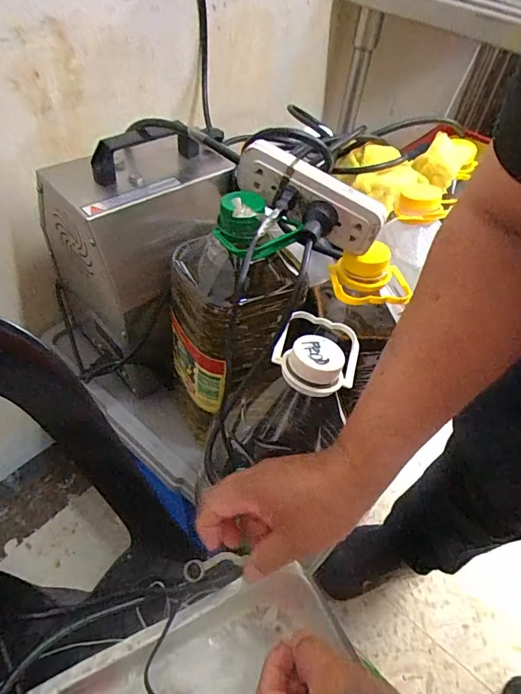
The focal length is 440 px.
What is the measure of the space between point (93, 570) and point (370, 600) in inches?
21.26

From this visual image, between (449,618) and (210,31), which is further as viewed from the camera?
(449,618)

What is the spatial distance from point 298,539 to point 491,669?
0.768m

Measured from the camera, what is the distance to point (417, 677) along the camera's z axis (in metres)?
0.788

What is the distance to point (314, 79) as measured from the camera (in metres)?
1.029

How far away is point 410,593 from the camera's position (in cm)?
85.9

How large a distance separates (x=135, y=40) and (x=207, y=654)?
73.8 cm

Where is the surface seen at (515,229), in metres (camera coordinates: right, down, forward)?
(0.170, -0.078, 0.292)

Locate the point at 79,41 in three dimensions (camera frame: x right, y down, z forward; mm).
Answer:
(-218, -368, 526)

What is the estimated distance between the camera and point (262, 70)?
885 mm

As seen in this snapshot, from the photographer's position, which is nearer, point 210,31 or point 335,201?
point 335,201

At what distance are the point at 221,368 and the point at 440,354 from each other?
0.242 m

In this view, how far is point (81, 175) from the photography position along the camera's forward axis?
48.6 cm

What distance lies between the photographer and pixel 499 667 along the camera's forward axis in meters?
0.808

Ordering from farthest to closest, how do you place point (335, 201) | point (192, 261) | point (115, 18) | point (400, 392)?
point (115, 18) → point (192, 261) → point (335, 201) → point (400, 392)

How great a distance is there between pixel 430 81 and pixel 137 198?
123.3 centimetres

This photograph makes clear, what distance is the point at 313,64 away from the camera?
3.258 ft

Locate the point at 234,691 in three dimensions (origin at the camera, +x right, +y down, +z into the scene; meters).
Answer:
(-0.024, 0.331, 0.420)

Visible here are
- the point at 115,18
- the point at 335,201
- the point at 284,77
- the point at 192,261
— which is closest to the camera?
the point at 335,201

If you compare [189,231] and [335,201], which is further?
[189,231]

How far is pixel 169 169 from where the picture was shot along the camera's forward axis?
1.764 feet

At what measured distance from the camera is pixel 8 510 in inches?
34.89

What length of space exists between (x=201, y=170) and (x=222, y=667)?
1.775 ft
